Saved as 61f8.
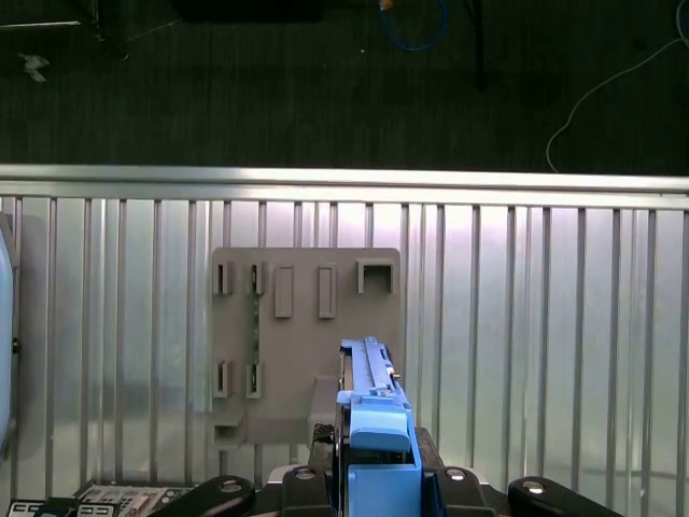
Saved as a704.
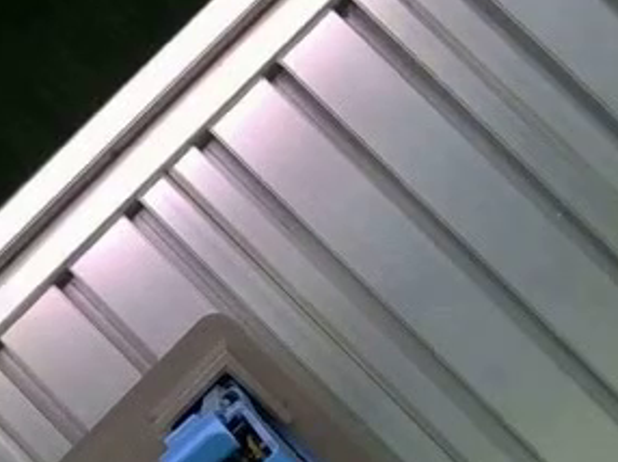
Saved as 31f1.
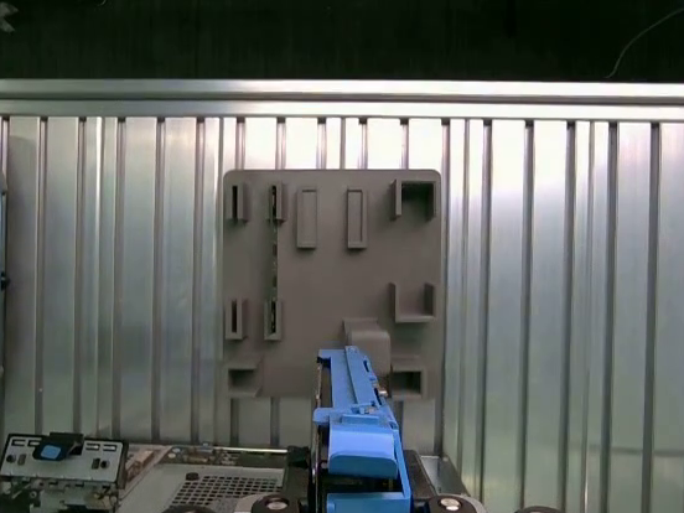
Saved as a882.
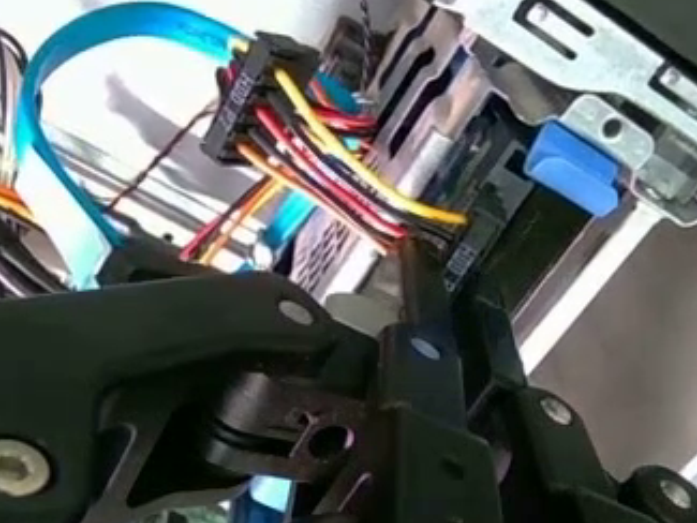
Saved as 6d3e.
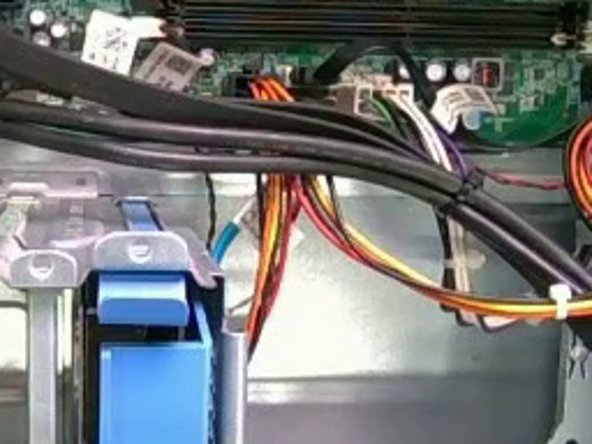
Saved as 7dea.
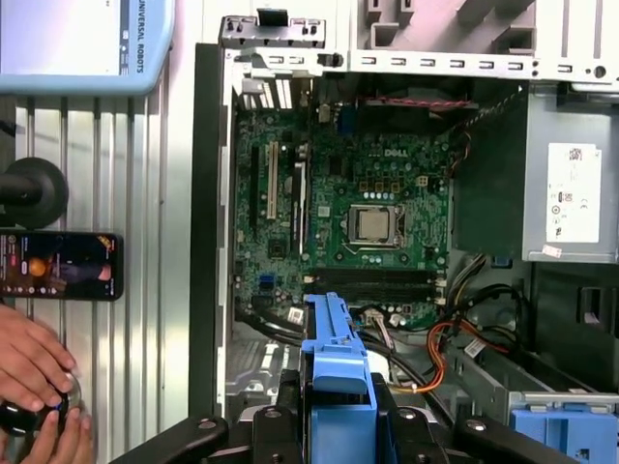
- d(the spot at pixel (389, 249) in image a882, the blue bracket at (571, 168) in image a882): 37 millimeters.
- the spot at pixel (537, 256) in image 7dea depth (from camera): 300 millimeters.
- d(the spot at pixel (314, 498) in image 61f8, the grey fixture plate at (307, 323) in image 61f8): 374 millimeters.
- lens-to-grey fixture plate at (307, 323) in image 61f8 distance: 465 millimeters.
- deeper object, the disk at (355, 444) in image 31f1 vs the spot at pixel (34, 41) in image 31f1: The spot at pixel (34, 41) in image 31f1.
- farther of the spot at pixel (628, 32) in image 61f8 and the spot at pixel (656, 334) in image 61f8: The spot at pixel (628, 32) in image 61f8.
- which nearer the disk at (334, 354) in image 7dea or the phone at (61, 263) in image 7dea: The disk.
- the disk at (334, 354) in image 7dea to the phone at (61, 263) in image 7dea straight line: 430 millimeters.
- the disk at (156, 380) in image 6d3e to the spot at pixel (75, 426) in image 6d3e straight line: 19 millimeters.
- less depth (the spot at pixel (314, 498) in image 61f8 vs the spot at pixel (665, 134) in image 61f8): The spot at pixel (314, 498) in image 61f8.
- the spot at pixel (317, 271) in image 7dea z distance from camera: 431 millimeters.
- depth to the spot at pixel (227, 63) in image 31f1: 1303 millimeters.
